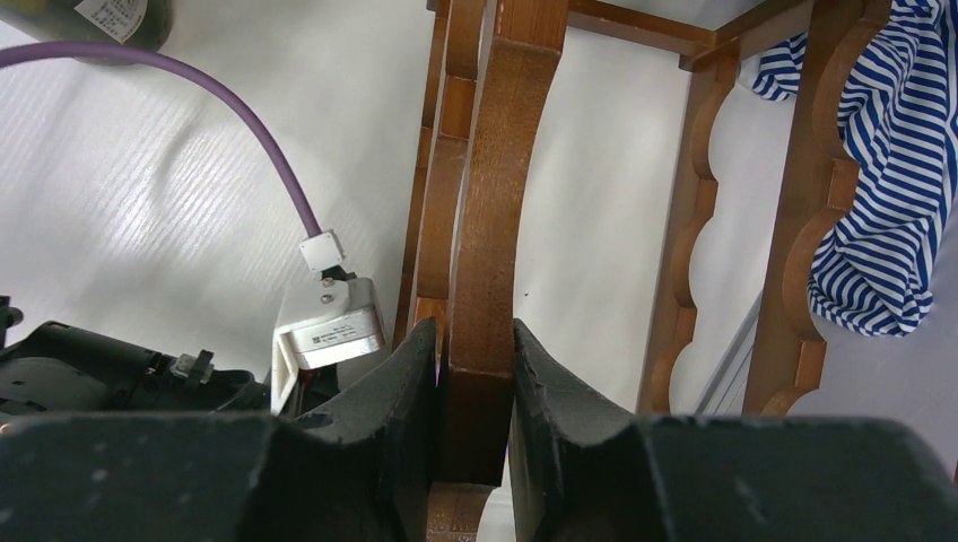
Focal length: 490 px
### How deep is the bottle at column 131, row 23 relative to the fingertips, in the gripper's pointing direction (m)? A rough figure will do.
0.21 m

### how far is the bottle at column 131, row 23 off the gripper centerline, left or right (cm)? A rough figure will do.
Left: 20 cm

